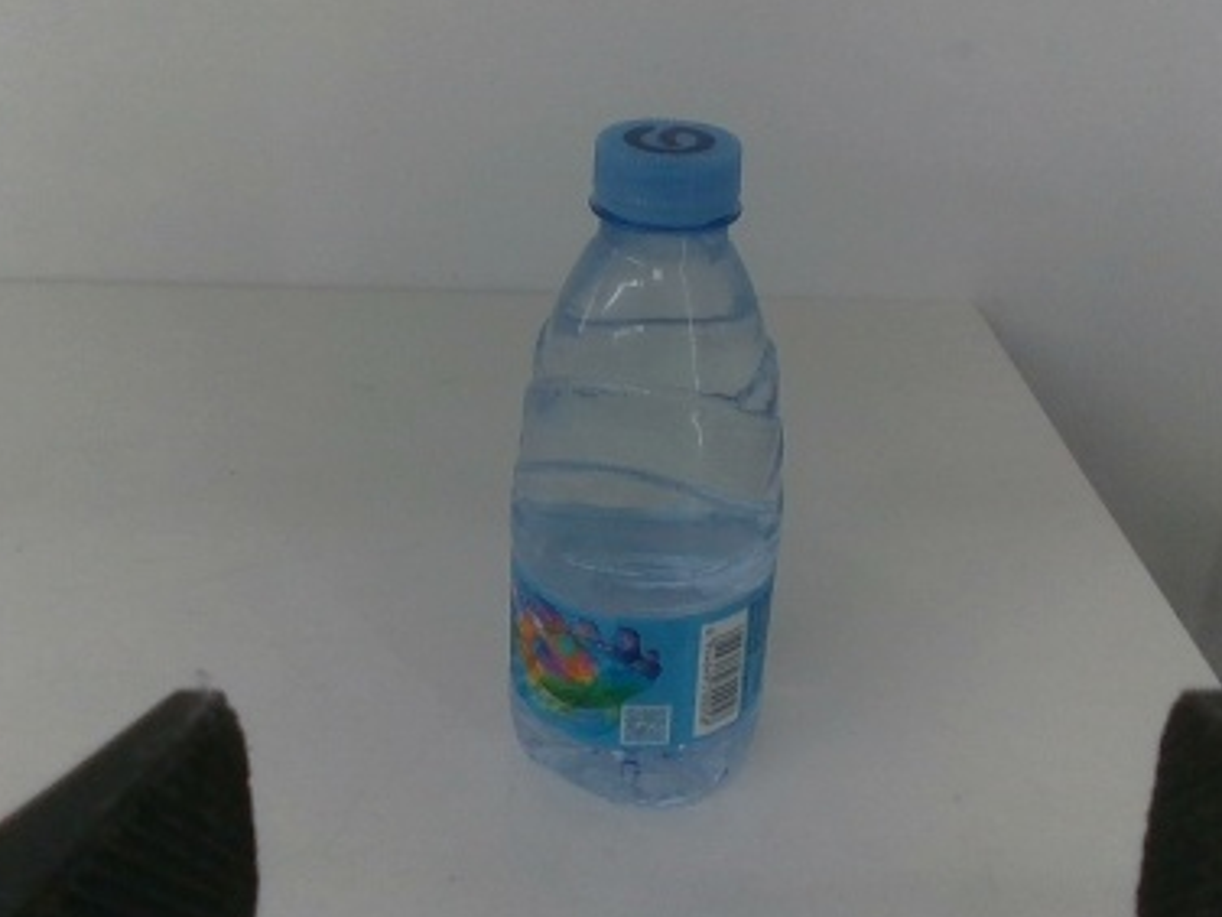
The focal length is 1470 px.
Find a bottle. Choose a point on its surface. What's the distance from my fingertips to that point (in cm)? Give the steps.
Where the fingertips would meet: at (693, 814), depth ≈ 11.9 cm
Bottle: at (648, 460), depth ≈ 32.7 cm
Ahead = object depth - fingertip depth = 32.7 - 11.9 = 20.8 cm
Right of the fingertips ≈ 0.3 cm
Down from the fingertips ≈ -2.3 cm
Distance = √(ahead² + right² + down²) = √(20.8² + 0.3² + (-2.3)²) = 20.9 cm
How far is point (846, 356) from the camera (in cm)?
61.6
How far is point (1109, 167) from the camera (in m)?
0.624
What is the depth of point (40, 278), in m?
0.628
